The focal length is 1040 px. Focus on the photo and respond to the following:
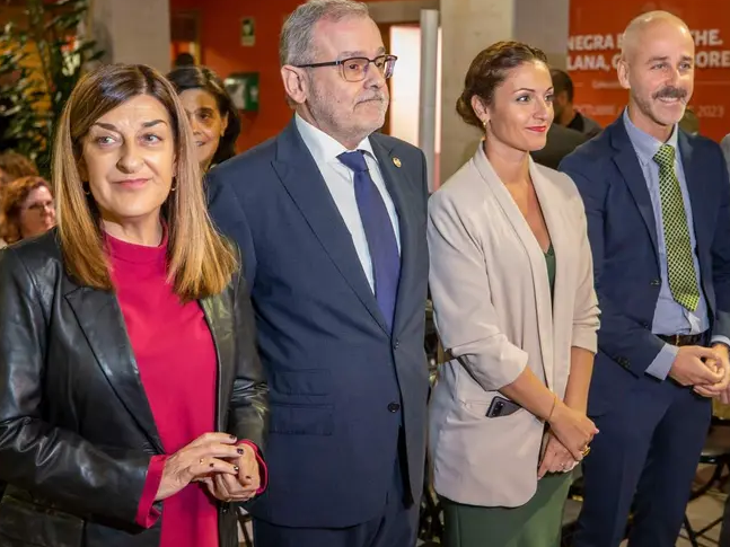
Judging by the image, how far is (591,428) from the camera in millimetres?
2618

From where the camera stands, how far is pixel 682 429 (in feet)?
9.76

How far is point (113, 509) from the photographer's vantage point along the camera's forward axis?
174 cm

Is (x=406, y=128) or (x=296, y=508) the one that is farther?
(x=406, y=128)

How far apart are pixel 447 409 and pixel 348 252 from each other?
0.62 metres

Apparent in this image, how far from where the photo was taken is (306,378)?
216cm

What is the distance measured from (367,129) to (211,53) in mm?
9333

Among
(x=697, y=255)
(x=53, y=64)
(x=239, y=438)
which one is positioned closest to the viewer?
(x=239, y=438)

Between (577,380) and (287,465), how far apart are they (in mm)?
903

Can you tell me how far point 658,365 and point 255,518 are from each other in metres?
1.22

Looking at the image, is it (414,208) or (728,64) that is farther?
(728,64)

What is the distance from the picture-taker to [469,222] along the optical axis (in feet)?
8.21

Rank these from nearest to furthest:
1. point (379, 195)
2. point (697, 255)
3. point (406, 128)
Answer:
point (379, 195) → point (697, 255) → point (406, 128)

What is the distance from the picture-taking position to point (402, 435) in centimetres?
227

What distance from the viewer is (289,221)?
2.18 meters

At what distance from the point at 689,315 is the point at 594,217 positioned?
15.8 inches

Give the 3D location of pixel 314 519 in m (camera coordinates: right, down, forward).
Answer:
(-0.11, 0.52, 2.17)

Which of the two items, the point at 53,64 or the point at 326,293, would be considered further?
the point at 53,64

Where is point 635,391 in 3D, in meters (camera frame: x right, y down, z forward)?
(0.75, 0.33, 2.88)

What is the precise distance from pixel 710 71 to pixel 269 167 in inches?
240

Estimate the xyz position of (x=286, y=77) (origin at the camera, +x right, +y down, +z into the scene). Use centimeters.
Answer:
(-17, -43, 230)

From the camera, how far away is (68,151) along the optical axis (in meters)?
1.87

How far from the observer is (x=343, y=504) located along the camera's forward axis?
2173 mm
